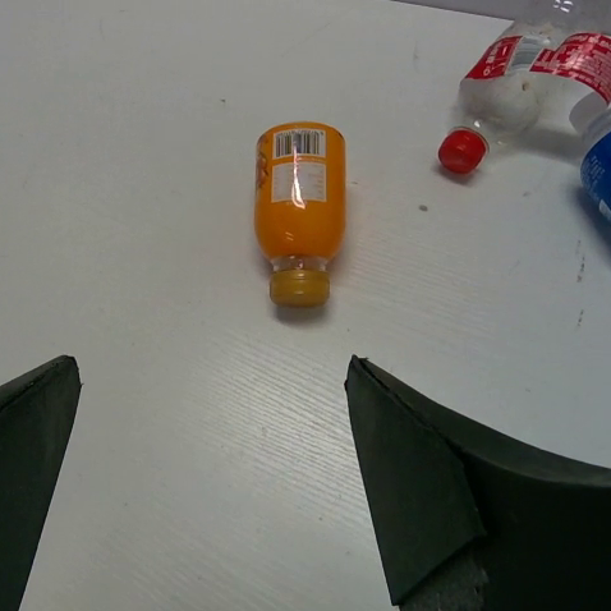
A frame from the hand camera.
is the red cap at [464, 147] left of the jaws No
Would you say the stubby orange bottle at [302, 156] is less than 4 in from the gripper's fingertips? No
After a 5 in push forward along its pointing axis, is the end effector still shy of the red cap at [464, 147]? Yes
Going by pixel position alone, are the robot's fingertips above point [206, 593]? Yes
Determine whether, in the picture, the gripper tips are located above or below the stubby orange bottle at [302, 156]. Below
